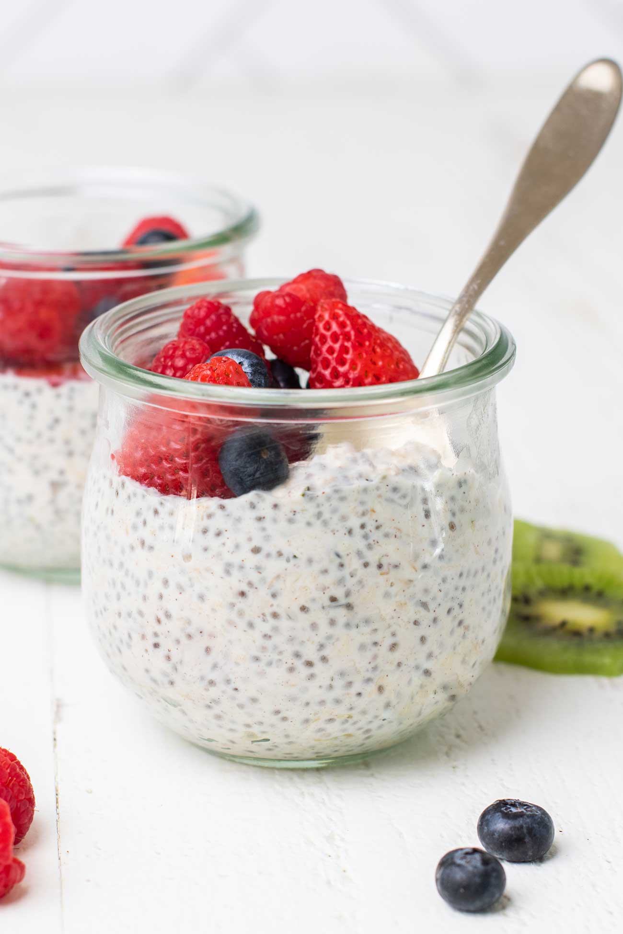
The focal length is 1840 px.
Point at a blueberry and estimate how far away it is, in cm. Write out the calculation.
Location: (515, 830)
Edge pixels: (478, 822), (553, 839)
Span in pixels = sqrt((553 - 478)**2 + (839 - 822)**2) = 77 px
Real span ~ 1.5 cm
Distance = focal length * real span / span in pixels = 1840 * 1.5 / 77 = 35.8 cm
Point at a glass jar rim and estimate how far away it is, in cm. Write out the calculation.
Location: (300, 397)
Edge pixels: (79, 348), (509, 363)
Span in pixels = sqrt((509 - 79)**2 + (363 - 348)**2) = 430 px
Real span ~ 8.6 cm
Distance = focal length * real span / span in pixels = 1840 * 8.6 / 430 = 36.8 cm
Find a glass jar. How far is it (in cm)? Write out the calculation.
Location: (305, 549)
Edge pixels: (91, 456), (502, 620)
Span in pixels = sqrt((502 - 91)**2 + (620 - 456)**2) = 443 px
Real span ~ 8.8 cm
Distance = focal length * real span / span in pixels = 1840 * 8.8 / 443 = 36.6 cm
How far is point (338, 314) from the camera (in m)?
0.379
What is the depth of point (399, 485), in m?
0.358
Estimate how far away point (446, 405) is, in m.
0.367
